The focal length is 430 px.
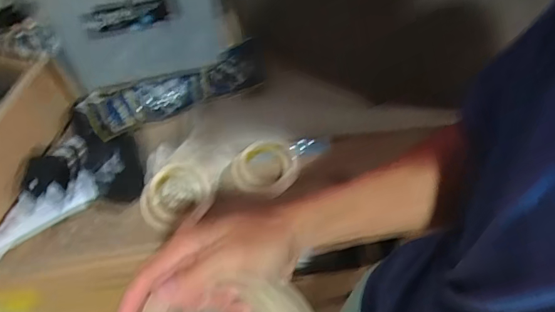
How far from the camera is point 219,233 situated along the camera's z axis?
0.32 meters

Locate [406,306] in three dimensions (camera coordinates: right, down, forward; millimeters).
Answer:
(147, 172, 486)

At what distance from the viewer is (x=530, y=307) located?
0.869ft

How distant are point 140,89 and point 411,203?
1.946ft

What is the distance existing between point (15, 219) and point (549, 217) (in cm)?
74.4

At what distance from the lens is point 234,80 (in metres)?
0.84

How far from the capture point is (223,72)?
84.4 centimetres

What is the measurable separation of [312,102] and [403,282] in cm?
38.5

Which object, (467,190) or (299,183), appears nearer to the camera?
(467,190)

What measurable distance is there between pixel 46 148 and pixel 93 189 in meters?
0.14

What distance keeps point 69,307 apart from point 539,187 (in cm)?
100.9

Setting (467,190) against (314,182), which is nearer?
(467,190)

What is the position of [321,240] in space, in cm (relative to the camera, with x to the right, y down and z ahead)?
(3.7, 7.2, 36.3)

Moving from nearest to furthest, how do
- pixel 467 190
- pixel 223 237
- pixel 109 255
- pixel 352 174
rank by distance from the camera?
pixel 223 237 < pixel 467 190 < pixel 109 255 < pixel 352 174

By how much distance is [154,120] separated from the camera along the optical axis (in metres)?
0.79

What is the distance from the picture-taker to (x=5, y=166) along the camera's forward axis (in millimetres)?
654

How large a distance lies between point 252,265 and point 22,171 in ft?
1.80

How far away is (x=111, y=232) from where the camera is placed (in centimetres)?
67.9

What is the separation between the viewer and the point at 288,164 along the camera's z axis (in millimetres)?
732

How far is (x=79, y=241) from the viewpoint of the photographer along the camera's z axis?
2.188ft

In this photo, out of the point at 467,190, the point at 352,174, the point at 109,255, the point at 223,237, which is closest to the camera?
the point at 223,237

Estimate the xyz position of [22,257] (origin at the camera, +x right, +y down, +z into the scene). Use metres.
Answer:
(-0.404, 0.161, 0.659)

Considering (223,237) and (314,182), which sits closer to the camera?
(223,237)
